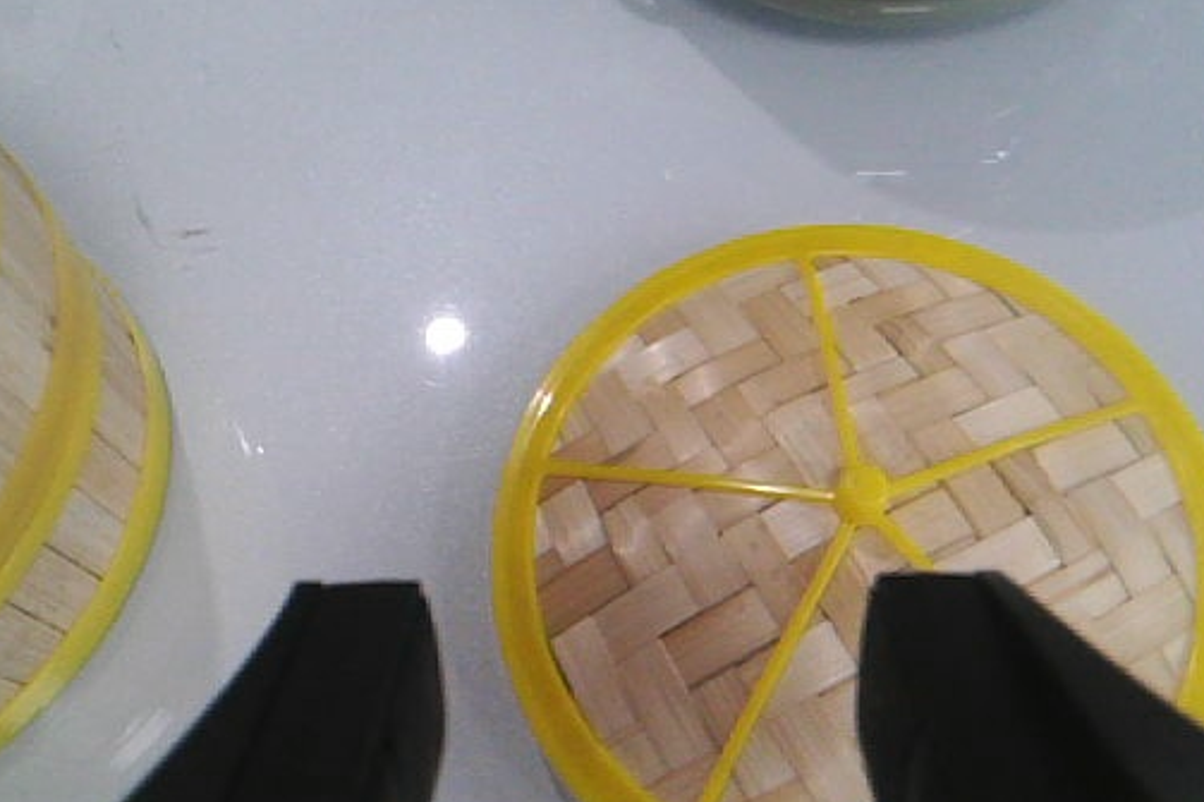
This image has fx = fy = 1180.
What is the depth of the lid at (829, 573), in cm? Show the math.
Real span ≈ 22.1 cm
Opposite edges: (554, 761), (1143, 359)
Span in the image = √((1143 - 554)² + (761 - 359)²) = 713 px
Distance = focal length × real span / span in the image = 1180 × 22.1 / 713 = 36.6 cm
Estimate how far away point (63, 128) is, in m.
0.475
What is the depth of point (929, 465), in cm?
34.6
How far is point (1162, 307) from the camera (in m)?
0.410
